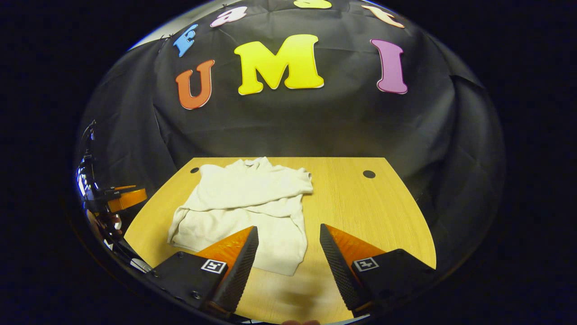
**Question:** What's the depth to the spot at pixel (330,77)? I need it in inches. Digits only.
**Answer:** 17.2

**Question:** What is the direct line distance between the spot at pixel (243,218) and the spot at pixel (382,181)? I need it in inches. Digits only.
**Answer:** 20.6

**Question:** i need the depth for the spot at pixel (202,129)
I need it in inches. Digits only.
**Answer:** 26.6

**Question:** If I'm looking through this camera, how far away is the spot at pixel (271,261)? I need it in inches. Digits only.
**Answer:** 10.5

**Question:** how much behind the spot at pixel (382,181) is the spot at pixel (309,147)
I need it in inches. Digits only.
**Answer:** 6.9

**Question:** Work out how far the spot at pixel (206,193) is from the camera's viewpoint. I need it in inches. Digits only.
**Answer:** 19.6

